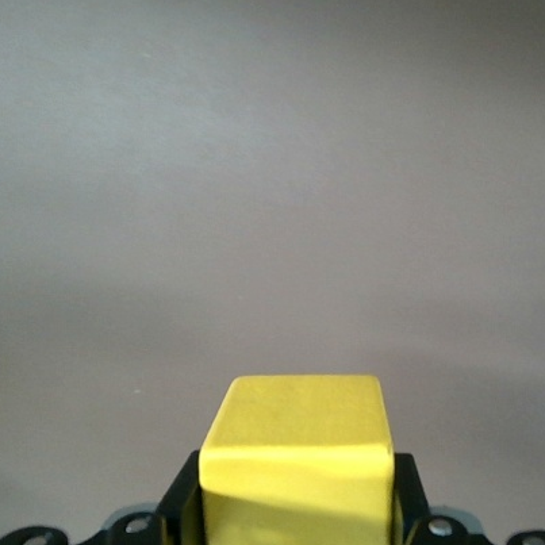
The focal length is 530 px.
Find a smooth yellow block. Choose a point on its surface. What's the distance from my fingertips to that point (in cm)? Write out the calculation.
Where the fingertips would meet: at (305, 482), depth ≈ 16.4 cm
Smooth yellow block: at (296, 461), depth ≈ 13.1 cm
Ahead = object depth − fingertip depth = 13.1 − 16.4 = -3.3 cm
Right of the fingertips ≈ 0.0 cm
Down from the fingertips ≈ -1.7 cm
Total distance = √(ahead² + right² + down²) = √((-3.3)² + 0.0² + (-1.7)²) = 3.7 cm
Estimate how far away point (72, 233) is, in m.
0.401
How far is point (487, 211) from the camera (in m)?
0.385
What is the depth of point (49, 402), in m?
0.424
